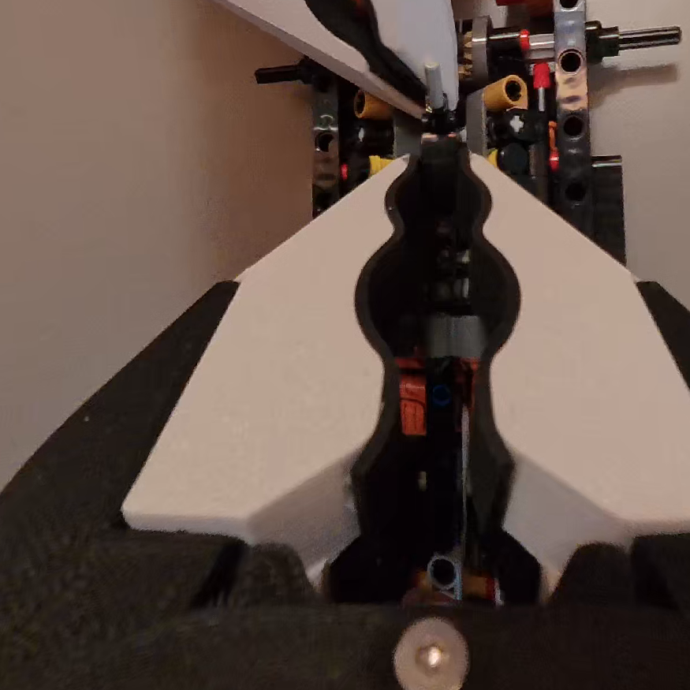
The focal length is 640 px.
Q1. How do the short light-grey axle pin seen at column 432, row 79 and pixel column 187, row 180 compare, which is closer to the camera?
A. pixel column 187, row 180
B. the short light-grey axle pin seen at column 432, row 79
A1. B. the short light-grey axle pin seen at column 432, row 79

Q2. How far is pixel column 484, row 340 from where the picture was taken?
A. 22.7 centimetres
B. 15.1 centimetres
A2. B. 15.1 centimetres

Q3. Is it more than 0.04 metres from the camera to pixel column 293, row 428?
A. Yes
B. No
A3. A. Yes

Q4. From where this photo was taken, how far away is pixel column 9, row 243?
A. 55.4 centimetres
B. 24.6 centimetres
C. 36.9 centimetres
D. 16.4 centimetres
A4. B. 24.6 centimetres

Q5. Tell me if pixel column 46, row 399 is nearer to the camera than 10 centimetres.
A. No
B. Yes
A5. A. No

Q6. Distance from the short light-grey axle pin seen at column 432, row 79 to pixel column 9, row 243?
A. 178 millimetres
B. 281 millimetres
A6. A. 178 millimetres

